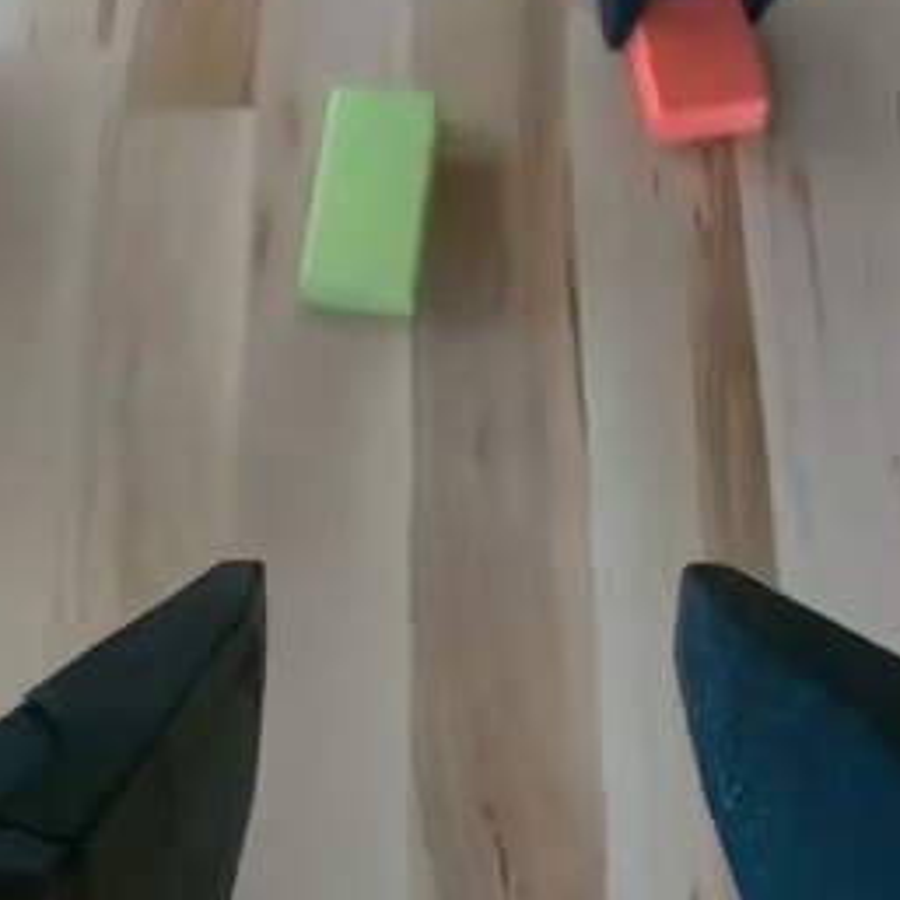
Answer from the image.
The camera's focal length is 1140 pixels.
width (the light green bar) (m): 0.029
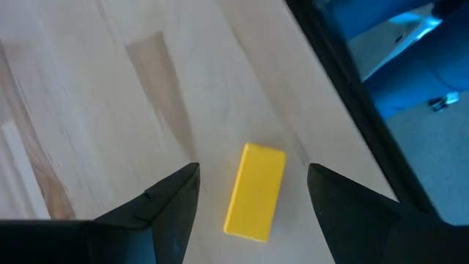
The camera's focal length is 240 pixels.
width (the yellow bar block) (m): 0.029
